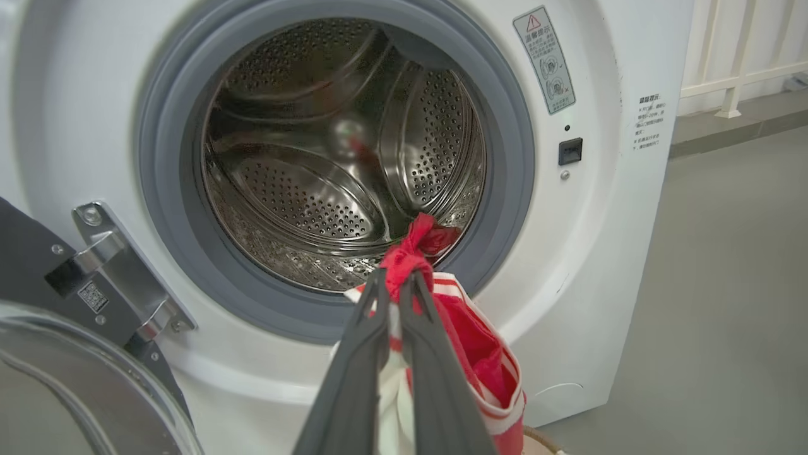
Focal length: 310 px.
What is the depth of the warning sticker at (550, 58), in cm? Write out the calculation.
True size ≈ 2.5 cm
Edge pixels: (533, 66), (563, 53)
Apparent size = √((563 - 533)² + (66 - 53)²) = 33 px
Distance = focal length × true size / apparent size = 310 × 2.5 / 33 = 23.5 cm
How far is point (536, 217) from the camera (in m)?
0.294
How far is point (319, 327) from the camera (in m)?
0.320
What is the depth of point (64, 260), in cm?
18.5
